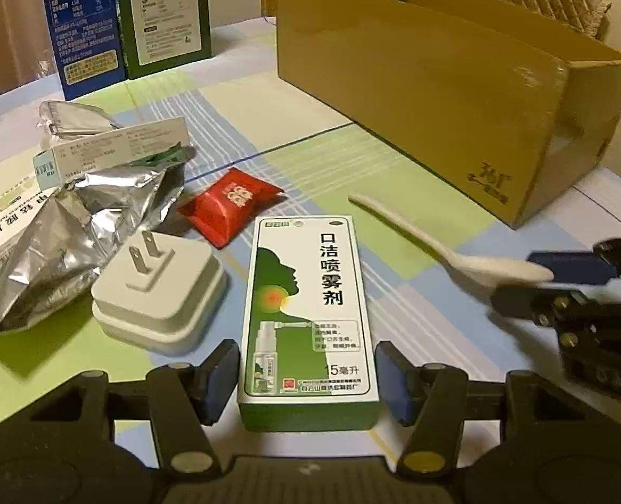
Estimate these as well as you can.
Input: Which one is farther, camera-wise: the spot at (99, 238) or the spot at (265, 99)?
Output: The spot at (265, 99) is farther.
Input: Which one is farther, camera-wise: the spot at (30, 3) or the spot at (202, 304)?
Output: The spot at (30, 3) is farther.
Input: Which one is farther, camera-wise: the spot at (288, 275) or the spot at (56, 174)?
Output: The spot at (56, 174) is farther.
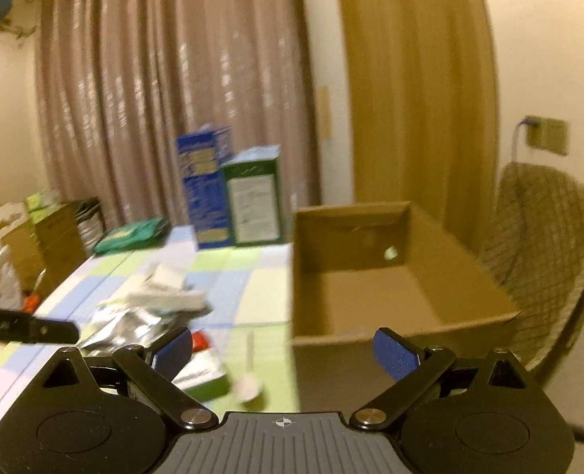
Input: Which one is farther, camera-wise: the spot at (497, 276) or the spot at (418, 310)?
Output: The spot at (497, 276) is farther.
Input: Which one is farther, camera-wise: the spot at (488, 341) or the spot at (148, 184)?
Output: The spot at (148, 184) is farther.
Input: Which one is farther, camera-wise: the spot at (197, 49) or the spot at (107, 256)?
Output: The spot at (197, 49) is farther.
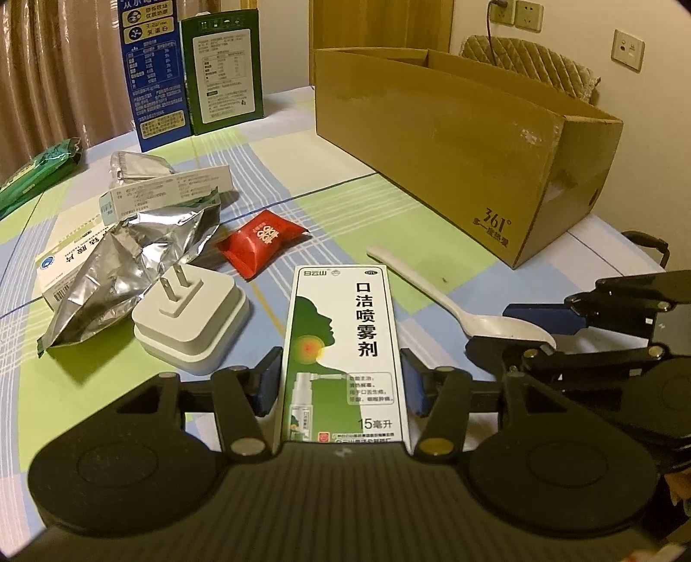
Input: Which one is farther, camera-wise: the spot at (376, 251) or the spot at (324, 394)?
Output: The spot at (376, 251) is farther.
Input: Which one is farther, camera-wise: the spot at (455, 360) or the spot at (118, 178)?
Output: The spot at (118, 178) is farther.
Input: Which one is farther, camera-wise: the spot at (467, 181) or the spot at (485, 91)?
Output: The spot at (467, 181) is farther.
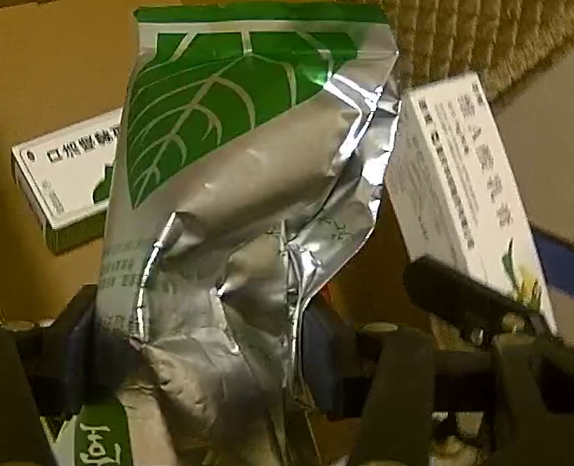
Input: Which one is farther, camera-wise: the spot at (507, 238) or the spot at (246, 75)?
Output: The spot at (507, 238) is farther.
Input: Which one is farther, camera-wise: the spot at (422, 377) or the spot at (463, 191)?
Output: The spot at (463, 191) is farther.
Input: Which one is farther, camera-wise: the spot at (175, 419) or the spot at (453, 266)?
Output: The spot at (453, 266) is farther.
